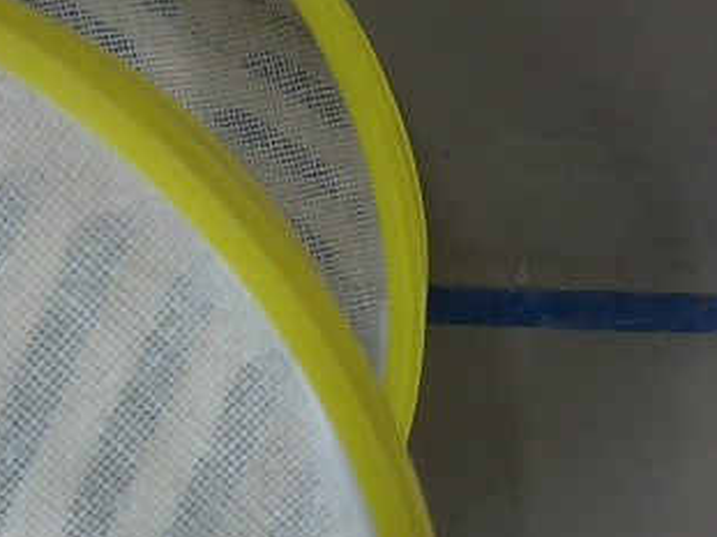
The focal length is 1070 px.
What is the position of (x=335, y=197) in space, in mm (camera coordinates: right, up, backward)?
(-5, 16, -241)

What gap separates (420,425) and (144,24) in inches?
4.73

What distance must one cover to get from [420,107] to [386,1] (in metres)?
0.027

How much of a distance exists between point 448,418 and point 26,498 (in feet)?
0.431

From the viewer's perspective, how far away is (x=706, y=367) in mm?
271

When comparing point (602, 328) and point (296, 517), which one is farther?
point (602, 328)

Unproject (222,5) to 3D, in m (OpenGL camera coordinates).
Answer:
(-0.030, 0.058, -0.238)

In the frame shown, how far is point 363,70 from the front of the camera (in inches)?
8.01

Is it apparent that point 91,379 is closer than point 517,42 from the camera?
Yes

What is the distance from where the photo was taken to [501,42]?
0.263m

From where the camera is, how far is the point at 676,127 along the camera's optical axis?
264 millimetres

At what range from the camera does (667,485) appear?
0.903 feet

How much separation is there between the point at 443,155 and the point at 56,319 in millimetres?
129

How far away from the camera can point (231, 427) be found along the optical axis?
0.163 m

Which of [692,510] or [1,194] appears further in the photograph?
[692,510]

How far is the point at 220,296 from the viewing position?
0.159 metres

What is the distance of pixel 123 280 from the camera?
16.1cm

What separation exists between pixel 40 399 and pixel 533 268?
0.463 ft

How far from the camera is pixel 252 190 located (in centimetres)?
14.4

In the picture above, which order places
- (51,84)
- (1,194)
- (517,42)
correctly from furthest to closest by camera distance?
(517,42) > (1,194) > (51,84)

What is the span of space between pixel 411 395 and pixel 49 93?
0.122 m

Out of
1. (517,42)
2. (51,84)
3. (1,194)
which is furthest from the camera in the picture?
(517,42)

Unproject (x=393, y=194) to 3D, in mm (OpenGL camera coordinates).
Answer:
(7, 15, -217)
